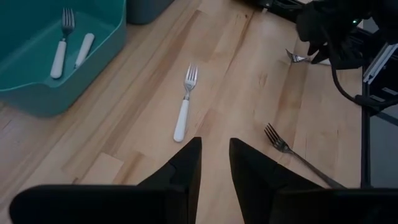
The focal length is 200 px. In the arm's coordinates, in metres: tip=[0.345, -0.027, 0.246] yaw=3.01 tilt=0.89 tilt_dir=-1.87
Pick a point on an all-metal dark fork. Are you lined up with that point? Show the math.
All-metal dark fork: at (292, 152)
Spot straight below the gripper: (176, 202)
Offset right in the picture ≈ 0.224 m
Offset up in the picture ≈ 0.094 m
Picture right, in the arm's axes = (cos(yaw), sin(yaw)) = (cos(3.01), sin(3.01)) = (-0.991, 0.131)
Picture up, in the arm's axes = (-sin(yaw), cos(yaw)) = (-0.131, -0.991)
Move = offset right × picture right + offset up × picture up = 0.224 × (-0.991, 0.131) + 0.094 × (-0.131, -0.991) = (-0.234, -0.064) m
Target = tip + move = (0.345, -0.027) + (-0.234, -0.064) = (0.111, -0.091) m
Length of the move = √((-0.234)² + (-0.064)²) = 0.243 m
Lined up (within 0.02 m)? 0.243 ≥ 0.02, so no
